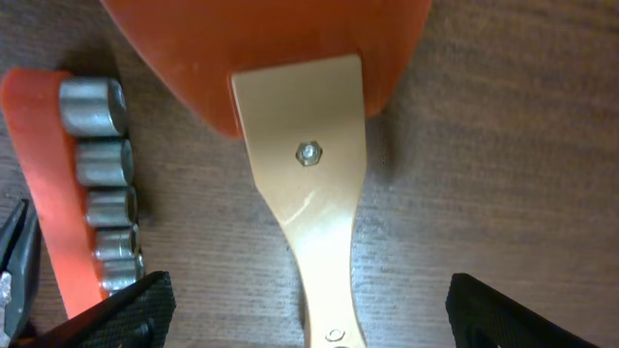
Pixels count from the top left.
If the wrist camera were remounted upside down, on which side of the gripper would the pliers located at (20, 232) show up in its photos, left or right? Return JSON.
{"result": "right"}
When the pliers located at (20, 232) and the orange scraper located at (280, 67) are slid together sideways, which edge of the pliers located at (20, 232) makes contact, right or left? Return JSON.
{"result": "right"}
